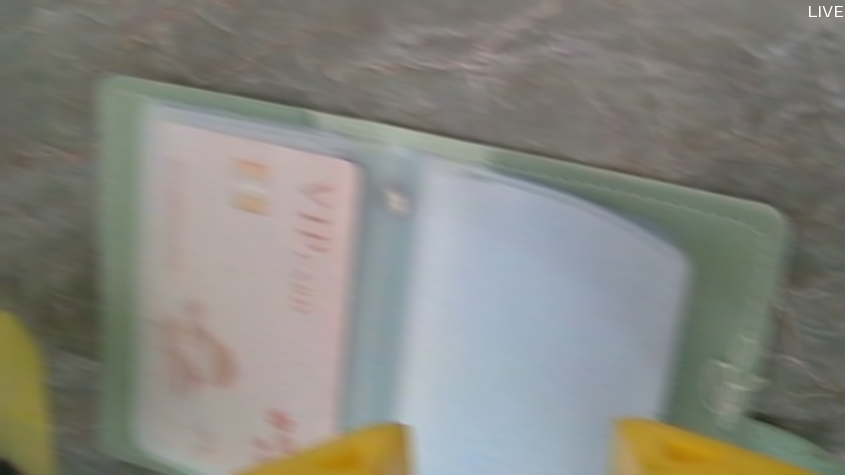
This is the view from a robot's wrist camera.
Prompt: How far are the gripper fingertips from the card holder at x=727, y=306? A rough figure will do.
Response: About 2 in from the card holder at x=727, y=306.

